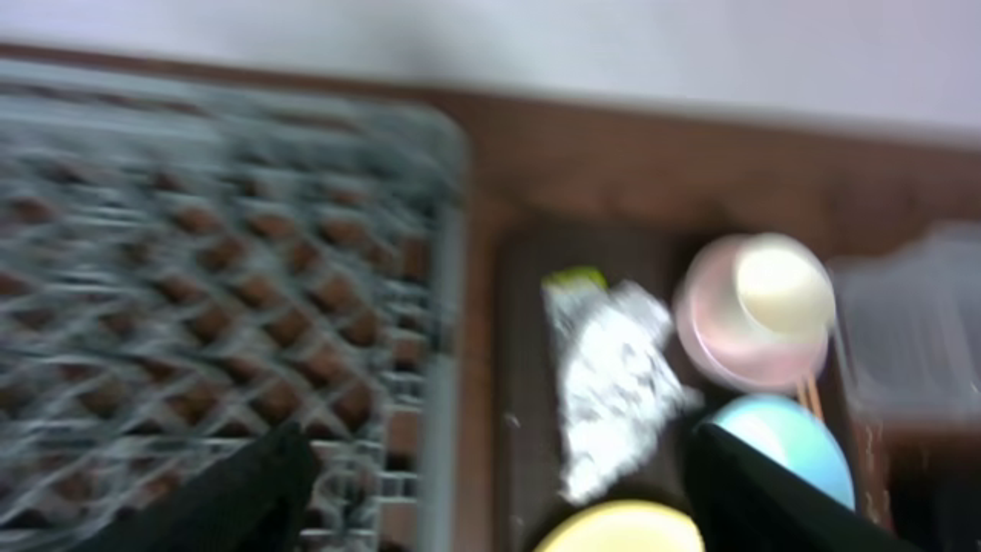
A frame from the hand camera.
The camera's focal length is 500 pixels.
Is the claw right of the grey dish rack near (233,215)? yes
To place the grey dish rack near (233,215) at the light blue bowl near (764,419), which direction across the image would it travel, left or right? right
Relative to the grey dish rack near (233,215), is the light blue bowl near (764,419) up or down in the image? down
Would the fingertips end up beyond the light blue bowl near (764,419) if the gripper moved forward exactly 400 mm? yes
